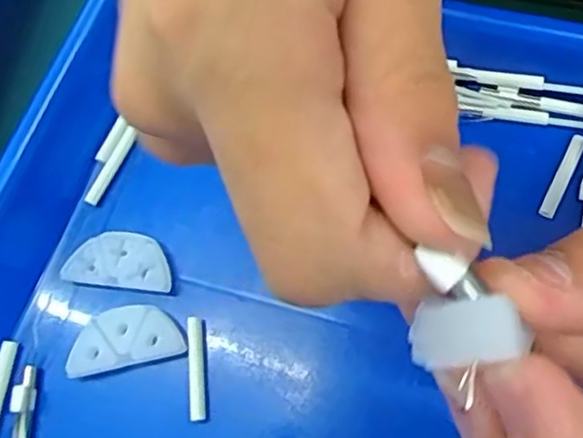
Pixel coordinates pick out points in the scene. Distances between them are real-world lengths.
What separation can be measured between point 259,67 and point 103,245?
0.17 metres

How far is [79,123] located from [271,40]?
0.18 m

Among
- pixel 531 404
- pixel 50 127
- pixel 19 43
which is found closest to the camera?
pixel 531 404

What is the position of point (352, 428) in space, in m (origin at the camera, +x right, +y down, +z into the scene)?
(0.021, 0.068, 0.226)

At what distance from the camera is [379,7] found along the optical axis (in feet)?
0.38

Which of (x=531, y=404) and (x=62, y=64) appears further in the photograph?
(x=62, y=64)

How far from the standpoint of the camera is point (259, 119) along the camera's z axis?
10.5 cm

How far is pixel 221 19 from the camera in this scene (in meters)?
0.10

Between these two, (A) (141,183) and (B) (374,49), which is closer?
(B) (374,49)

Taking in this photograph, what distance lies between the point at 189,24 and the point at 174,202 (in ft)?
0.52

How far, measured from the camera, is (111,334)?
243mm

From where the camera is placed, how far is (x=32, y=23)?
30.6cm

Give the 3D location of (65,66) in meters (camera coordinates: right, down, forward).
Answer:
(-0.085, -0.059, 0.262)

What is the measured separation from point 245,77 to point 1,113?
0.22 meters

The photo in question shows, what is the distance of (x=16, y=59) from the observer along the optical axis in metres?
0.30

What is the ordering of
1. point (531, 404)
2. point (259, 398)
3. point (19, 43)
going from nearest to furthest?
point (531, 404)
point (259, 398)
point (19, 43)

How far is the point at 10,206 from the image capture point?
252 mm

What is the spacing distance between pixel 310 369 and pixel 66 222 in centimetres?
10.9

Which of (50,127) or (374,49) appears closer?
(374,49)

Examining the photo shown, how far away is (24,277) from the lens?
25.9 centimetres

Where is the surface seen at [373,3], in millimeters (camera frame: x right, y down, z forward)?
(14, -38, 114)

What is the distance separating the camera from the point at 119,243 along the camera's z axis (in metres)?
0.25

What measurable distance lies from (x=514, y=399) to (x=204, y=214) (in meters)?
0.17
